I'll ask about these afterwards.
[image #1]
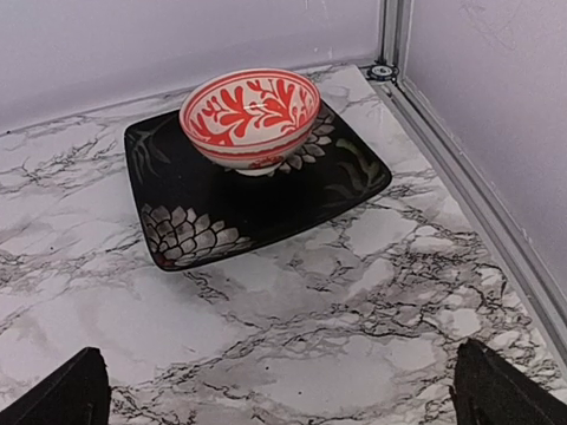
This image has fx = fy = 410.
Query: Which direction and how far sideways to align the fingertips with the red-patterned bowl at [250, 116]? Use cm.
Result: left: 2.5
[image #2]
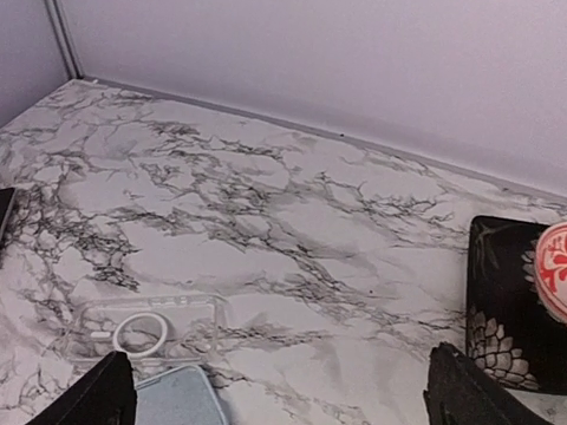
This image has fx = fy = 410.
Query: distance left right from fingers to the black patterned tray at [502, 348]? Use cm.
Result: right: 19.6
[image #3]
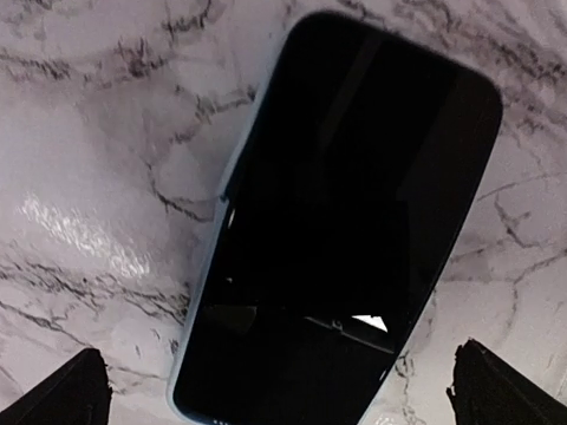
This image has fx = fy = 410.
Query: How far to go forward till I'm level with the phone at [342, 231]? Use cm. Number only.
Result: 3.8
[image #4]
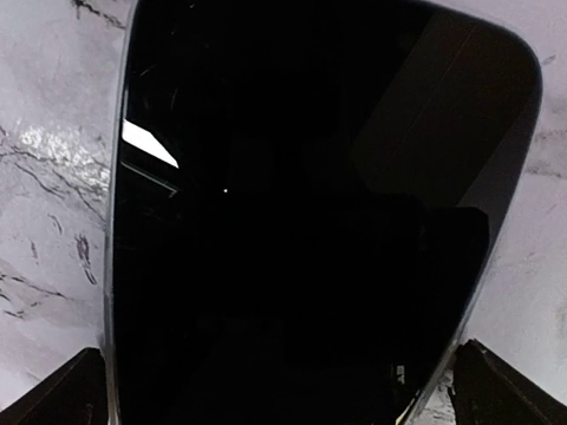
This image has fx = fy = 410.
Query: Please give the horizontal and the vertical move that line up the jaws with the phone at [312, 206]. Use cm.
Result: right: 0.6, up: 4.5
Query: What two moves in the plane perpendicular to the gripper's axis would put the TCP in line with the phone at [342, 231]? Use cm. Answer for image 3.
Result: right: 1.8, up: 1.9
